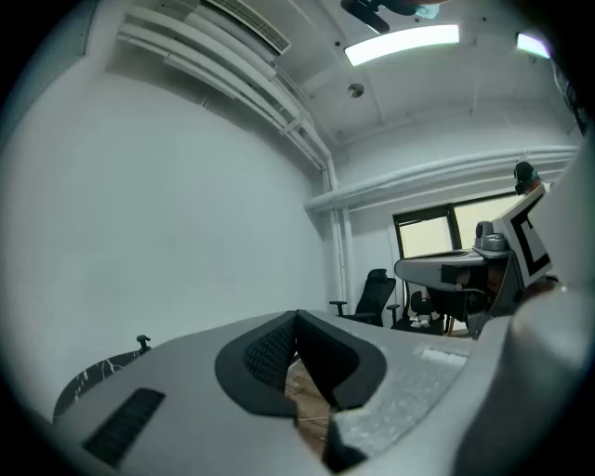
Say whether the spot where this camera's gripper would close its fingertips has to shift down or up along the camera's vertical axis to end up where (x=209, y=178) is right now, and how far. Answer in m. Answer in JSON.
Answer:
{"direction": "up", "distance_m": 0.534}

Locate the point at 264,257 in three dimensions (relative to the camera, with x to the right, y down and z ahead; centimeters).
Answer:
(-30.9, 17.8, 130.7)

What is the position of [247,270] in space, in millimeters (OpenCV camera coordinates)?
(-417, 269, 1138)

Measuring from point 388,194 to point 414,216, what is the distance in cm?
50.9

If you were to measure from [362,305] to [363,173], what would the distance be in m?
1.88

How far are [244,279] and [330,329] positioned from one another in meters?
1.16

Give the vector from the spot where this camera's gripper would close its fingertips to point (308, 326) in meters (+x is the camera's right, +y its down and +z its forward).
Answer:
(-0.001, 0.006, -0.025)

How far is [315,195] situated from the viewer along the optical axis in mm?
2320

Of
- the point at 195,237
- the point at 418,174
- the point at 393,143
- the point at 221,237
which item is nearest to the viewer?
the point at 195,237

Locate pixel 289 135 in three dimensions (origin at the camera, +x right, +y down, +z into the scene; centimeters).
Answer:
(-9.3, -129.1, 152.2)

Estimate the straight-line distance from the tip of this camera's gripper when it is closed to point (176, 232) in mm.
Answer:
1021

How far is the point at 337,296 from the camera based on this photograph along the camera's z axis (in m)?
1.91

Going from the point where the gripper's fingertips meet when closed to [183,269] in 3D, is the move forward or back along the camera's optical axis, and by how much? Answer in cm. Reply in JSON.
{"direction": "forward", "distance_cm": 64.0}

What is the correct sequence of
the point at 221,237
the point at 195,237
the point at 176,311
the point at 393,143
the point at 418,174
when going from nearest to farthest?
the point at 176,311, the point at 195,237, the point at 221,237, the point at 418,174, the point at 393,143

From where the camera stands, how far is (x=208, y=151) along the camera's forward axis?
98.0 cm

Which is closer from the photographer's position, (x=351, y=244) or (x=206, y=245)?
(x=206, y=245)

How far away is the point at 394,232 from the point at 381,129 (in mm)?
1712

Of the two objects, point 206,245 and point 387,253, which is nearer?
point 206,245

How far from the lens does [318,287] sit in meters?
1.95

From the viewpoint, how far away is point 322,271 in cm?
211.9

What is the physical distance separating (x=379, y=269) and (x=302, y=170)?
6.193 feet

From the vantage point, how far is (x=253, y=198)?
1.32 m

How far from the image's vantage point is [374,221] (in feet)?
6.21

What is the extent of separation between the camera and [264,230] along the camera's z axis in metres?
1.37

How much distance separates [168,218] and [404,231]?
2.69 meters

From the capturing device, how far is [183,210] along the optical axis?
800mm
